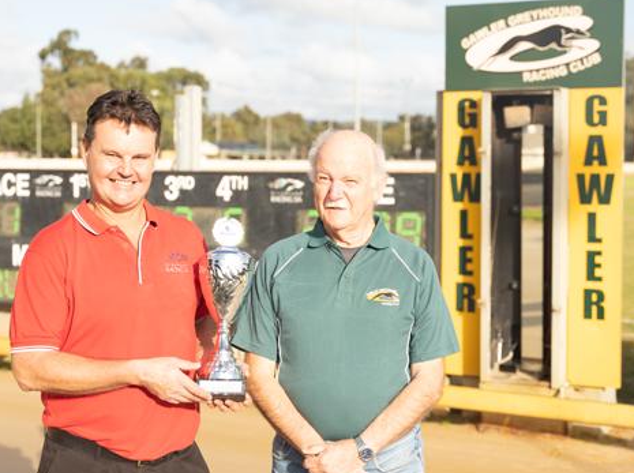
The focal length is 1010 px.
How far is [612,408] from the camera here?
585 centimetres

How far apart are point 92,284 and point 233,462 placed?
11.9 ft

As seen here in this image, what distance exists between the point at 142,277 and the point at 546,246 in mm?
5185

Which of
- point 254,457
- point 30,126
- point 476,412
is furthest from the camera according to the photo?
point 30,126

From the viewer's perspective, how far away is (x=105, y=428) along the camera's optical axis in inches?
108

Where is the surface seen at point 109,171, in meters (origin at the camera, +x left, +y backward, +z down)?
(0.56, -2.75, -0.18)

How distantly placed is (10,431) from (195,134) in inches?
120

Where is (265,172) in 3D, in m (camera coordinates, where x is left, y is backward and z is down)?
(0.40, -7.82, -0.49)

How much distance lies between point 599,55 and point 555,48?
296mm

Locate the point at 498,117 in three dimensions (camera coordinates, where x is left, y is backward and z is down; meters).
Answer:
(-1.32, -7.43, -0.86)

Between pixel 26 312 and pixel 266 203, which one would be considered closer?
pixel 26 312

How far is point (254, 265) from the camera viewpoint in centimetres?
299

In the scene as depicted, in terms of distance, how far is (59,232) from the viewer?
2.74 metres

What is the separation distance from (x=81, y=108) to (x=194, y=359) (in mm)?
77794

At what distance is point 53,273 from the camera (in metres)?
2.67

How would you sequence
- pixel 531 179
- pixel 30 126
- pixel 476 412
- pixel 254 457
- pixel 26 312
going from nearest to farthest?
1. pixel 26 312
2. pixel 254 457
3. pixel 476 412
4. pixel 531 179
5. pixel 30 126

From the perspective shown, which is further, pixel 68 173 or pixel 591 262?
pixel 68 173

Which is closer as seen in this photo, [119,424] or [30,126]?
[119,424]

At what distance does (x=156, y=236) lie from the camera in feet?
9.43

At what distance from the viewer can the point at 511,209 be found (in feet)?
24.5

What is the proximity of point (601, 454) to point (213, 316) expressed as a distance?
4186 mm

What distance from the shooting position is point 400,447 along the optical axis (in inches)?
110

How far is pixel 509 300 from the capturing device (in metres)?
7.58
